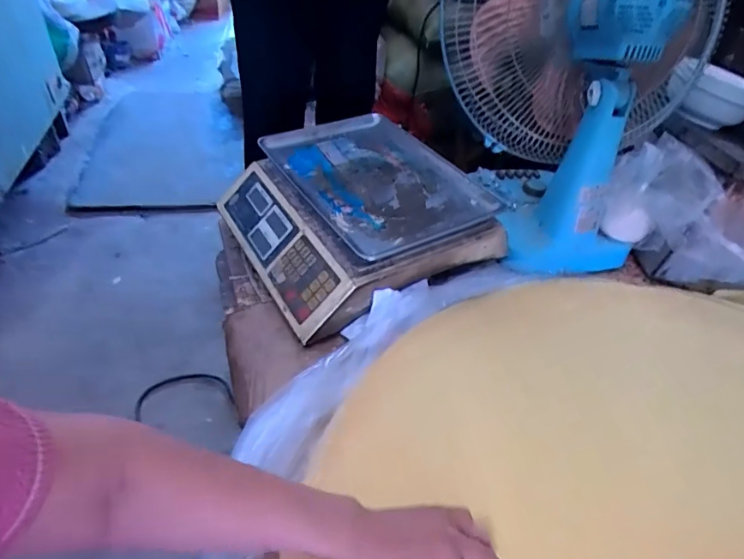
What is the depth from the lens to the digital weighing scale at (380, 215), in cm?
71.3
